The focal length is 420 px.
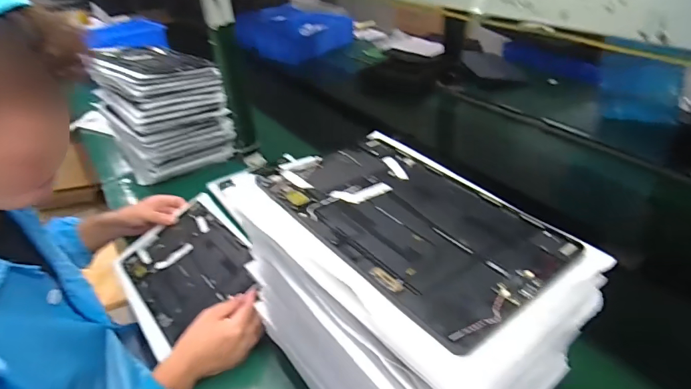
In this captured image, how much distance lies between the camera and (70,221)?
31.01 inches

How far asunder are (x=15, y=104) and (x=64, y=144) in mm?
80

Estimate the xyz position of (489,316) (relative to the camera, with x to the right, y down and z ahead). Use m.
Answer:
(0.095, 0.081, 0.275)

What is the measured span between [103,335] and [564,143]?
1.19m

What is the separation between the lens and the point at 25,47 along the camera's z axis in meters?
0.39

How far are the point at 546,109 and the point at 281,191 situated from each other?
4.323 feet

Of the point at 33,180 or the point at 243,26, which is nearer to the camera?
the point at 33,180

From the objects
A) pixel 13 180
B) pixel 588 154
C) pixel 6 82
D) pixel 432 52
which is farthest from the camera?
pixel 432 52

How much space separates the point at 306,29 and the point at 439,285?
1.77 metres

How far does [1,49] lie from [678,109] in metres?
1.20

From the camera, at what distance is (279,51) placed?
1.75 m

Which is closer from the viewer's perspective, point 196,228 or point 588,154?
point 196,228

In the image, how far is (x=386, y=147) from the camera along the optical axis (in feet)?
1.58

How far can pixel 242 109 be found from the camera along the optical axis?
3.157ft

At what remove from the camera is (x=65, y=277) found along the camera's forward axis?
60.4 centimetres

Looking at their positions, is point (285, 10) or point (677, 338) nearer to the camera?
point (677, 338)

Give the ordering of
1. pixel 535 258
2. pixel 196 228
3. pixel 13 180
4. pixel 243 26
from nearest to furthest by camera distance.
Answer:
pixel 535 258 → pixel 13 180 → pixel 196 228 → pixel 243 26

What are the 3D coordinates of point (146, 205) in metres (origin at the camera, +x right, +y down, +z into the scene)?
(-0.363, 0.020, 0.760)

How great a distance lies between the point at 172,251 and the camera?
27.93 inches

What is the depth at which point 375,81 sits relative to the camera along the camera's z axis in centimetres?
149.6

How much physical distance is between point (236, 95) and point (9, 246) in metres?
0.52

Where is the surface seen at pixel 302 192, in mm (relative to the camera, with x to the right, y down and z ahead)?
(-41, -2, 395)

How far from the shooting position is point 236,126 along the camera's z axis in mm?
980
